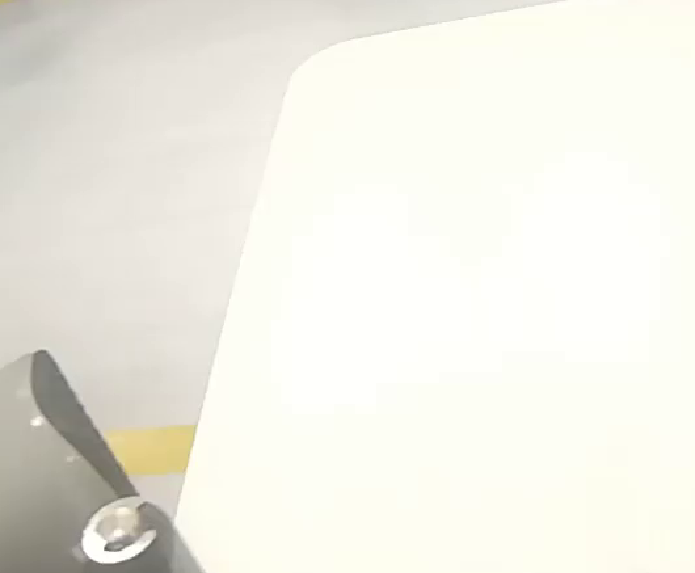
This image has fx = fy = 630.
**Question:** Distance of the point at <206, 43> from the lens?
**Answer:** 2.545 m, roughly.

**Question:** what is distance between the point at <693, 559> and the point at <287, 422>
**Answer:** The distance is about 0.200 m.

**Question:** Report the depth value at the point at <548, 278>.
**Answer:** That's 0.330 m.

**Question:** I need to know: is the point at <231, 451> nearer the camera than the point at <256, 83> is? Answer yes or no.
**Answer:** Yes.

**Question:** depth of the point at <693, 559>
**Answer:** I'd estimate 0.209 m.

**Question:** Ranking the point at <374, 151> and the point at <287, 422> by distance from the camera, which comes out farther?
**Answer:** I'd go with the point at <374, 151>.

**Question:** What's the straight distance from the point at <374, 151> over to the point at <206, 43>?
**Answer:** 2.292 m or so.

